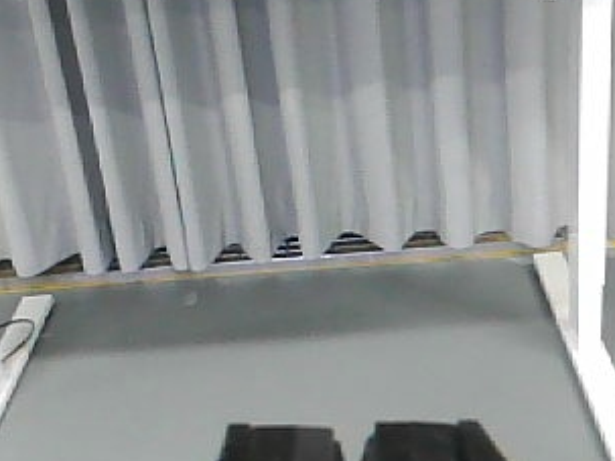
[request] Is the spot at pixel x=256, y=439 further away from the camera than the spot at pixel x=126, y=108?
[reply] No.
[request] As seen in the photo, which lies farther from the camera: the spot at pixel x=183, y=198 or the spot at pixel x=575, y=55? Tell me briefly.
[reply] The spot at pixel x=183, y=198.
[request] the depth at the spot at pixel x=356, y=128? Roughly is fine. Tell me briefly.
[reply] The spot at pixel x=356, y=128 sits about 204 centimeters away.
